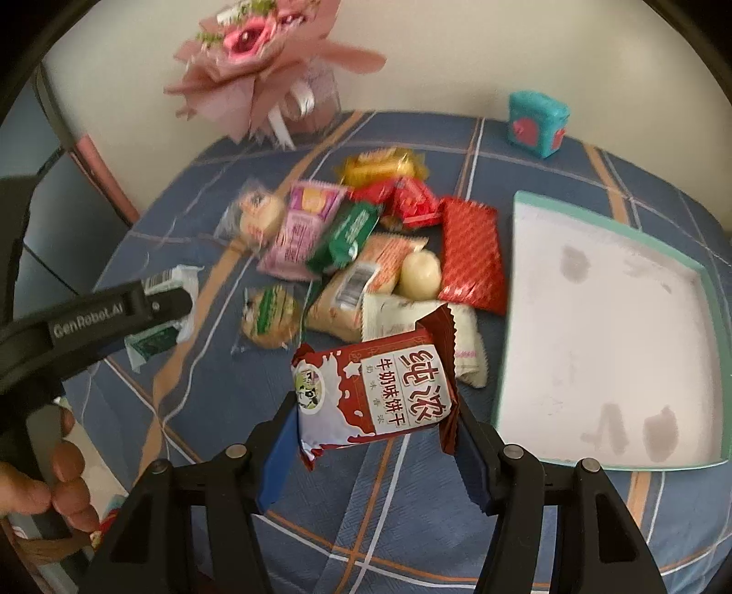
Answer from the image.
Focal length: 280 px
Relative to where the small teal box @ (537, 118) is in the frame, is the red foil packet @ (390, 386) up or down?
A. up B. down
B
Going by the image alone, is the pink packet @ (314, 201) on the right or the left of the small teal box @ (537, 118)?
A. right B. left
B
To get to the small teal box @ (537, 118), must the red foil packet @ (390, 386) move right or left in the picture?
A. left B. right
B
Horizontally in the photo, is the path from the small teal box @ (537, 118) to the dark green packet @ (347, 236) to the right or to the left?
A. left B. right
A
Which way does the dark green packet @ (347, 236) have to go in the picture to reach the small teal box @ (537, 118)? Up or down?
A. up B. down
A
